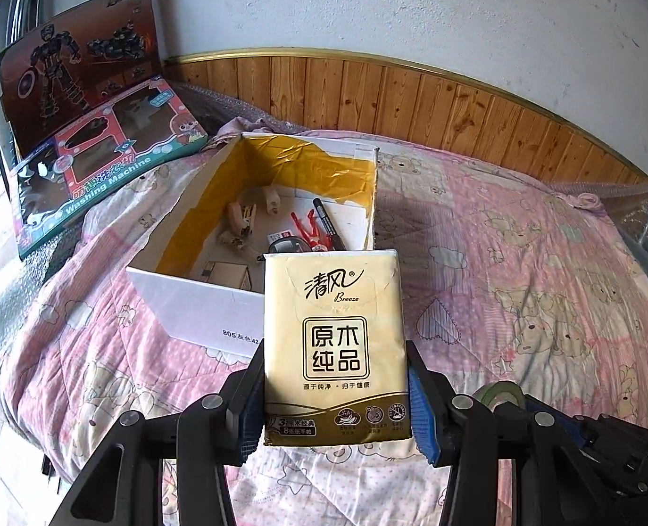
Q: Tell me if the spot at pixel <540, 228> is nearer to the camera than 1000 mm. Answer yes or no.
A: Yes.
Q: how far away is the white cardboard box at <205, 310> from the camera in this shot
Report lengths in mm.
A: Approximately 246 mm.
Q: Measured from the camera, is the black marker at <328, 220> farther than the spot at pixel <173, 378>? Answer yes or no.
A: Yes.
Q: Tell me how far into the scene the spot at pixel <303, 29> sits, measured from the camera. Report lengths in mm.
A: The spot at pixel <303, 29> sits about 524 mm away.
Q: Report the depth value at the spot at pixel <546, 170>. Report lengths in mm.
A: Depth: 628 mm.
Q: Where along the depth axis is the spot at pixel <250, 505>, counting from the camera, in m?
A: The camera is 0.191 m from the spot at pixel <250, 505>.
